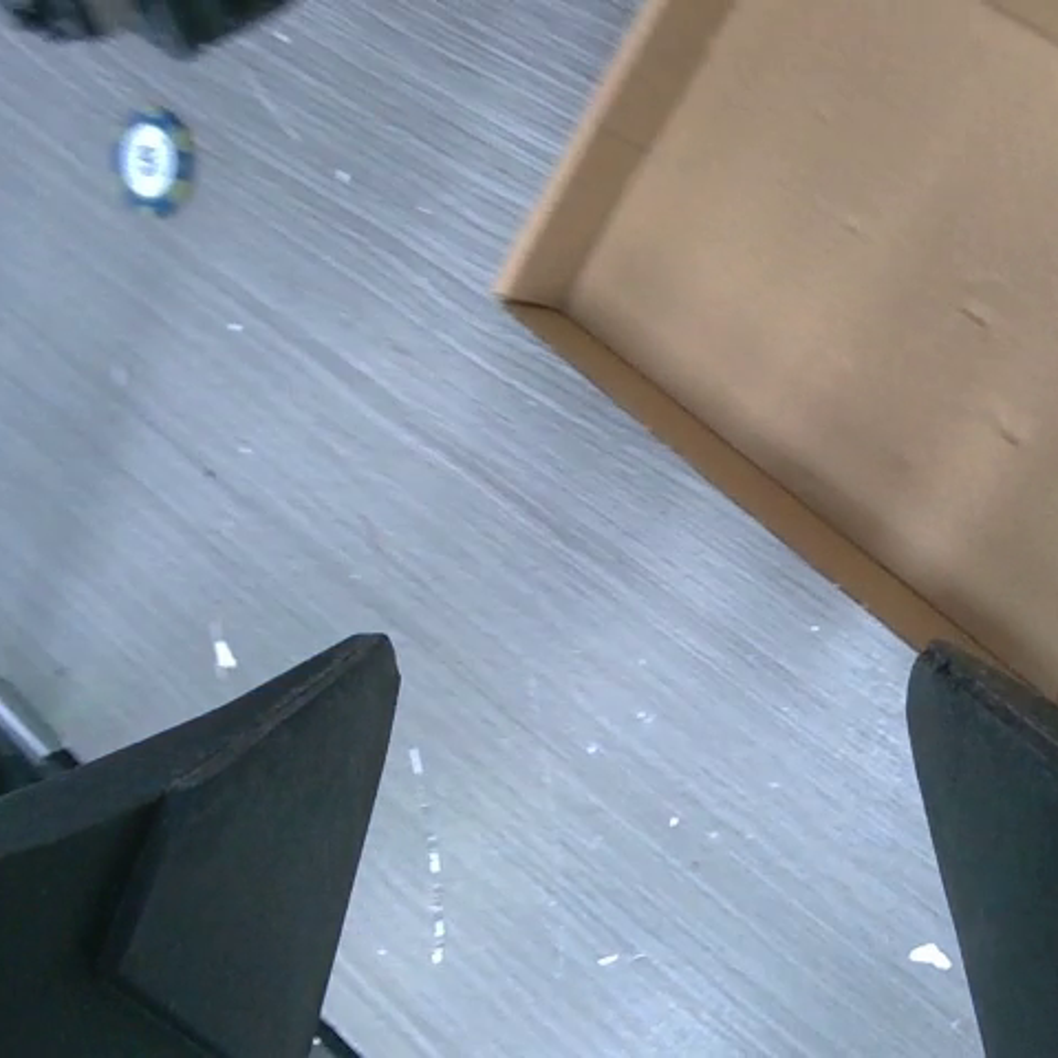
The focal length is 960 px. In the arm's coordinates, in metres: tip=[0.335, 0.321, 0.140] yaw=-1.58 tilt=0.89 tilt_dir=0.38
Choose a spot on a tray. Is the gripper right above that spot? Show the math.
Tray: at (1019, 309)
Spot straight below the gripper: (832, 580)
Error right in the image ~ 0.044 m
Error up in the image ~ 0.069 m
Image right, in the arm's axes = (cos(yaw), sin(yaw)) = (cos(-1.58), sin(-1.58)) = (-0.009, -1.000)
Image up, in the arm's axes = (-sin(yaw), cos(yaw)) = (1.000, -0.009)
Move = error right * image right + error up * image up = 0.044 * (-0.009, -1.000) + 0.069 * (1.000, -0.009) = (0.069, -0.045) m
Target = tip + move = (0.335, 0.321) + (0.069, -0.045) = (0.404, 0.276) m
Length of the move = sqrt(0.069**2 + (-0.045)**2) = 0.082 m
Lined up (within 0.02 m)? 0.082 >= 0.02, so no
